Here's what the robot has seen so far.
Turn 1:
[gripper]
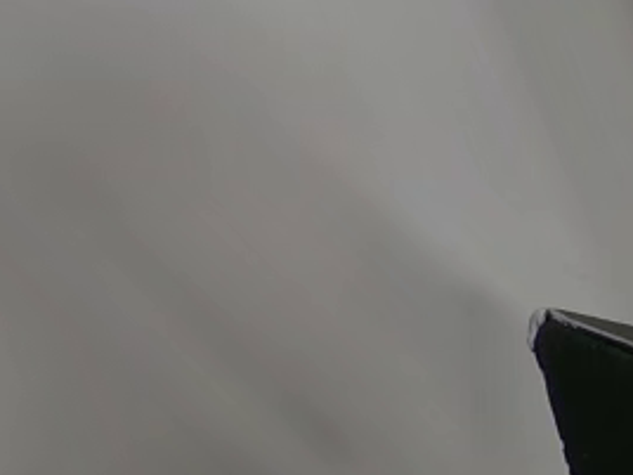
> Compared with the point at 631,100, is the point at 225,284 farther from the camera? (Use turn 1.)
No.
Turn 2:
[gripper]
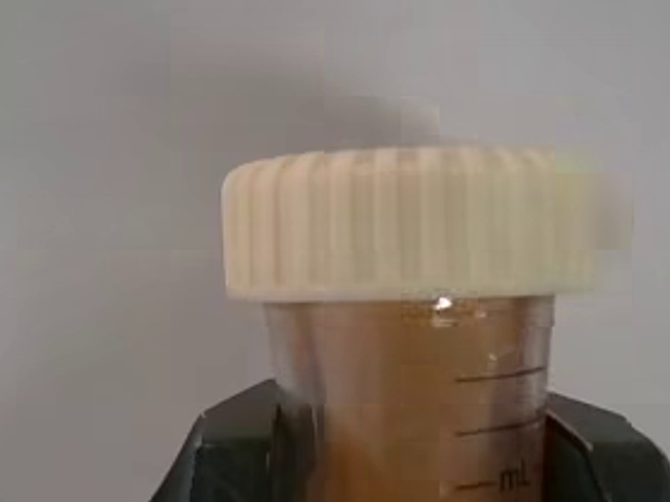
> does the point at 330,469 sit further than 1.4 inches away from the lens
Yes.
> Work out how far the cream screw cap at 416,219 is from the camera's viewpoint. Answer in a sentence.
The camera sees the cream screw cap at 416,219 at a depth of 3.2 inches.
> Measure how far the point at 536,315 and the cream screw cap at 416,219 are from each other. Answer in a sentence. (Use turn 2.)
The distance of the point at 536,315 from the cream screw cap at 416,219 is about 0.6 inches.
